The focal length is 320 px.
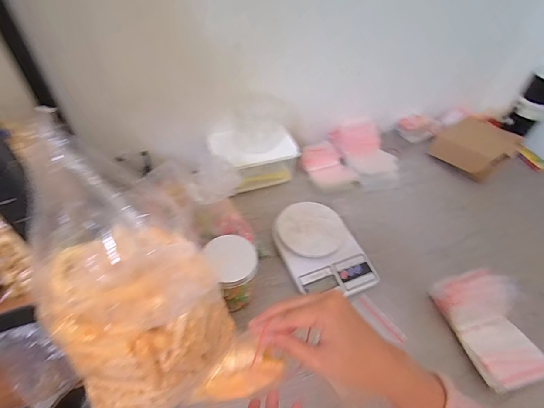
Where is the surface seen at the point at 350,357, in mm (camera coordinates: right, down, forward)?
(63, 124, 260)

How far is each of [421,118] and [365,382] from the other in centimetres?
86.3

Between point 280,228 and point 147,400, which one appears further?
point 280,228

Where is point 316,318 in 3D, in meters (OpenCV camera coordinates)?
(0.037, 0.096, 0.271)

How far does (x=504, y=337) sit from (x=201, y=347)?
0.49m

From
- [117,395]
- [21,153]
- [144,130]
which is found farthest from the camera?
[144,130]

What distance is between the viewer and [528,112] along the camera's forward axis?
84.9 centimetres

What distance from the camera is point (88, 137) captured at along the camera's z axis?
63.5cm

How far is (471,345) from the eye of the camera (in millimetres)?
526

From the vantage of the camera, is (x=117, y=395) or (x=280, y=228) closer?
(x=117, y=395)

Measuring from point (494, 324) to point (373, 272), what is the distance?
20.6 cm

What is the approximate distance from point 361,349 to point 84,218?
11.89 inches

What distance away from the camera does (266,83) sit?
769 millimetres

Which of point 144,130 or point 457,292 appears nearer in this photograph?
point 457,292

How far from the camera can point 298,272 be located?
602mm

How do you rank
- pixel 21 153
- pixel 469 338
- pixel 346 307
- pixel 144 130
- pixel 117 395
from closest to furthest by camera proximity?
pixel 346 307, pixel 21 153, pixel 117 395, pixel 469 338, pixel 144 130

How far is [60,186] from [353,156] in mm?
664

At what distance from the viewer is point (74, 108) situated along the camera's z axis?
60.8 cm

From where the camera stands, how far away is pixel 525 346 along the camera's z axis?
52.4 cm

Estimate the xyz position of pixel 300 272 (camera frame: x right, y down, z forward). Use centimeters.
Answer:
(5.2, 12.7, 60.3)

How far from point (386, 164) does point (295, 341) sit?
652mm

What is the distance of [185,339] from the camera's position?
366 millimetres

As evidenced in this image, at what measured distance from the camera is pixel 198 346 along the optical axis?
1.275ft
